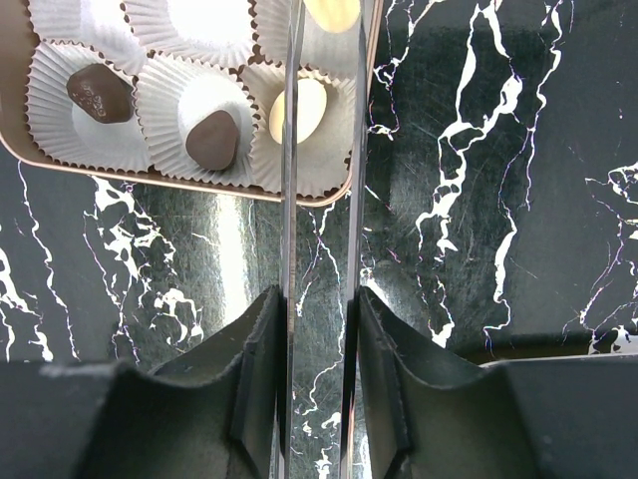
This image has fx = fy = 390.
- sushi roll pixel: no sushi roll visible
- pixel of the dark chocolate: (212, 140)
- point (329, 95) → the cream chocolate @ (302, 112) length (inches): 0.7
